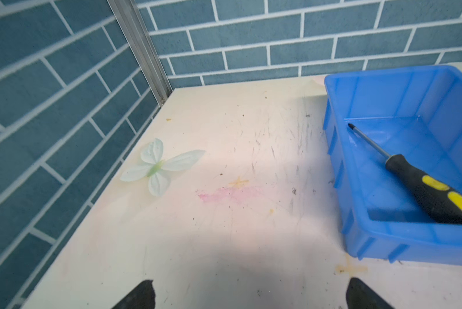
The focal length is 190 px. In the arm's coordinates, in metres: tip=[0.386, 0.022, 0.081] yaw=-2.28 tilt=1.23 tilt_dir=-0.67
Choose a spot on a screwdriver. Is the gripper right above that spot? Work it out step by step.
Screwdriver: pixel (429, 191)
Where the gripper would land: (265, 304)
Offset right in the picture ≈ 0.149 m
Offset up in the picture ≈ 0.069 m
Picture right, in the arm's axes = (cos(yaw), sin(yaw)) = (cos(-2.28), sin(-2.28)) = (-0.651, -0.759)
Picture up, in the arm's axes = (-sin(yaw), cos(yaw)) = (0.759, -0.651)
Move = offset right × picture right + offset up × picture up = 0.149 × (-0.651, -0.759) + 0.069 × (0.759, -0.651) = (-0.045, -0.158) m
Goal = tip + move = (0.386, 0.022) + (-0.045, -0.158) = (0.341, -0.136) m
Length of the move = √((-0.045)² + (-0.158)²) = 0.164 m
Lined up (within 0.02 m)? 0.164 ≥ 0.02, so no
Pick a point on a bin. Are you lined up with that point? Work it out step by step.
Bin: pixel (429, 246)
Where the gripper would land: (265, 304)
Offset right in the picture ≈ 0.103 m
Offset up in the picture ≈ 0.016 m
Picture right, in the arm's axes = (cos(yaw), sin(yaw)) = (cos(-2.28), sin(-2.28)) = (-0.651, -0.759)
Picture up, in the arm's axes = (-sin(yaw), cos(yaw)) = (0.759, -0.651)
Move = offset right × picture right + offset up × picture up = 0.103 × (-0.651, -0.759) + 0.016 × (0.759, -0.651) = (-0.055, -0.089) m
Goal = tip + move = (0.386, 0.022) + (-0.055, -0.089) = (0.331, -0.067) m
Length of the move = √((-0.055)² + (-0.089)²) = 0.105 m
Lined up (within 0.02 m)? 0.105 ≥ 0.02, so no
